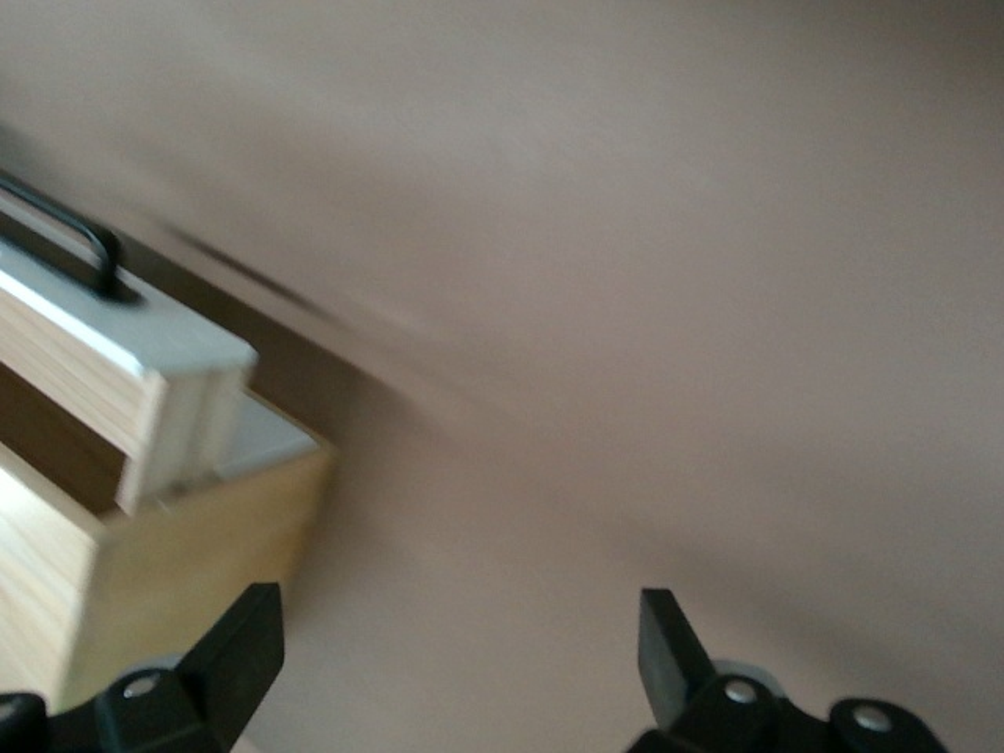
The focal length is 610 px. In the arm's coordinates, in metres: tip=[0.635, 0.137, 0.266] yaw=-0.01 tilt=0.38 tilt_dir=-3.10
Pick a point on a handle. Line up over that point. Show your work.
Handle: at (110, 259)
Where the gripper would land: (631, 416)
Error right in the picture ≈ -0.314 m
Error up in the picture ≈ 0.110 m
Picture right, in the arm's axes = (cos(yaw), sin(yaw)) = (cos(-0.01), sin(-0.01)) = (1.000, -0.010)
Picture up, in the arm's axes = (-sin(yaw), cos(yaw)) = (0.010, 1.000)
Move = error right × picture right + error up × picture up = -0.314 × (1.000, -0.010) + 0.110 × (0.010, 1.000) = (-0.313, 0.113) m
New position = tip + move = (0.635, 0.137) + (-0.313, 0.113) = (0.322, 0.250) m
Distance to move = √((-0.313)² + 0.113²) = 0.333 m
Lined up before the move (within 0.02 m)? 0.333 ≥ 0.02, so no
